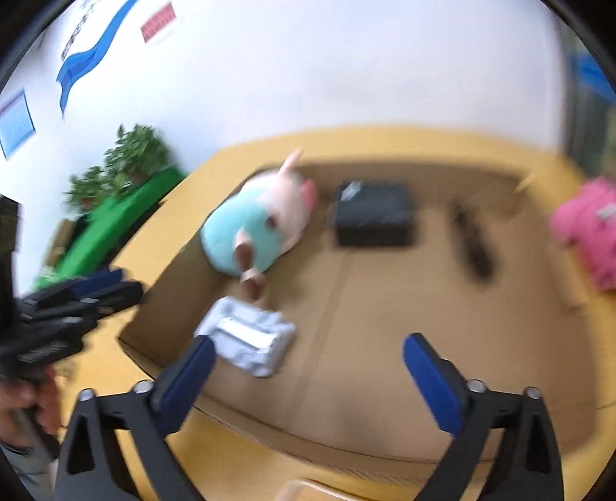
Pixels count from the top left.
What is the true 3D distance from the silver blister tray near (248, 338) to the open cardboard box near (162, 285)? Answer in a sentence. Answer: distance from the silver blister tray near (248, 338) to the open cardboard box near (162, 285) is roughly 0.117 m
Which is the more faraway one, the teal dress near (254, 226) or the point at (165, 228)? Answer in a sentence. Answer: Out of the teal dress near (254, 226) and the point at (165, 228), the one further from the camera is the point at (165, 228).
what is distance between the teal dress near (254, 226) and the black box near (373, 218)
Answer in a sentence. Answer: A straight line from the teal dress near (254, 226) to the black box near (373, 218) would be 0.134 m long.
What is the distance between the camera and the point at (172, 125)? Answer in a sentence. Answer: Measured from the camera, the point at (172, 125) is 0.861 m away.
0.4 m — is the silver blister tray near (248, 338) closer than that to the camera? Return a boolean. Answer: true
What's the length of the vector from the point at (165, 228) to the point at (394, 460)? Answer in a sentence. Answer: The straight-line distance between the point at (165, 228) and the point at (394, 460) is 0.599 m.
Can you tell me which is farther away, the black box near (373, 218) or the point at (354, 192)? Answer in a sentence. Answer: Measured from the camera, the farther of the black box near (373, 218) and the point at (354, 192) is the point at (354, 192).
Is the point at (394, 460) more in the foreground than the point at (508, 297)? Return a boolean. Answer: true
